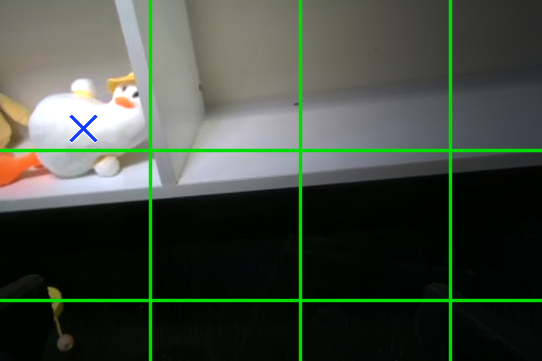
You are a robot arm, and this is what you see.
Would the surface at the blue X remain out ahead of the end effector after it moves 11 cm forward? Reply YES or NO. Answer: YES
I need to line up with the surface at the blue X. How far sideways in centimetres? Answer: Looks like 13.3 cm left.
